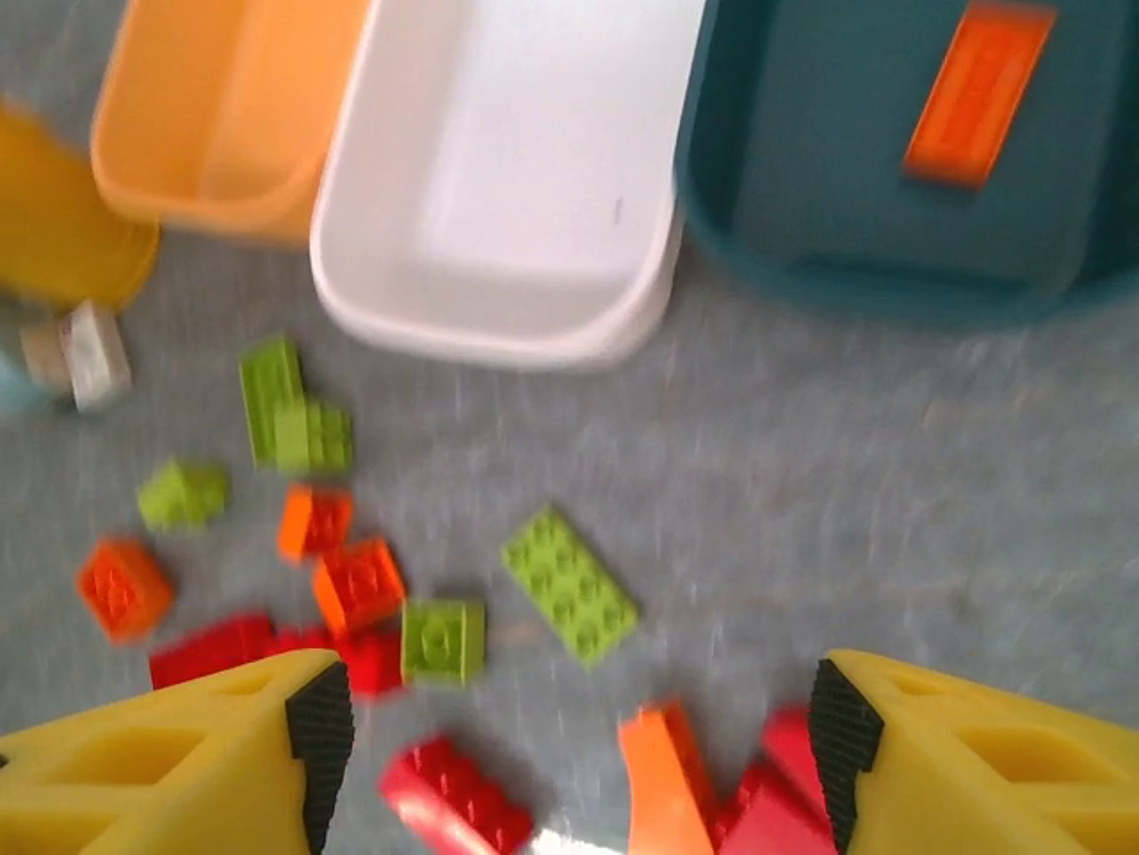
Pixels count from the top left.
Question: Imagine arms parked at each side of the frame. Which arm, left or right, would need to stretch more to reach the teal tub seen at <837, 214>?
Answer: left

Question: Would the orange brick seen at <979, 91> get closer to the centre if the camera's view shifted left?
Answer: no

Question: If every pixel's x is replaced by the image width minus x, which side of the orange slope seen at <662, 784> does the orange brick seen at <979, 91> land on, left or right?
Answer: left

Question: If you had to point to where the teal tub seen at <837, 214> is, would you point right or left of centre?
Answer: right

